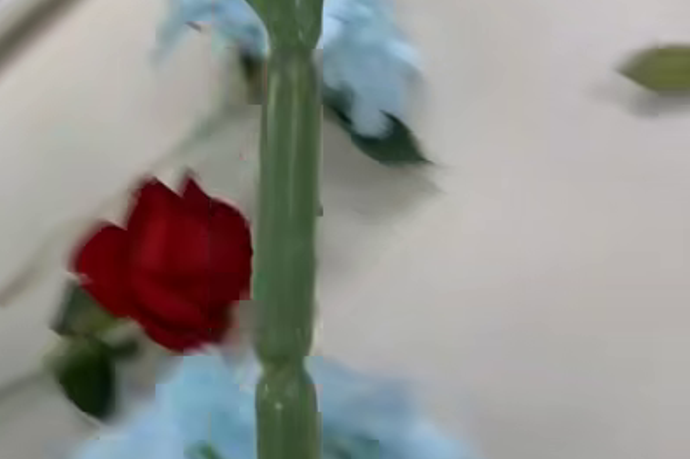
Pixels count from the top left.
**How much distance separates the camera from the blue flower at pixel (364, 53) (centimeters)? Just the number.**
37.5

**How much is the distance from the blue flower at pixel (364, 53) to the red flower at pixel (182, 271) (centimeters)? Just the number.**
15.2

**Give your best guess for how wide the red flower at pixel (182, 271) is. In centimeters, please. Just the number.**
6.9

**How far into the scene is the red flower at pixel (182, 271), counting from the camera (centimeters)? Just the number.**
32.8

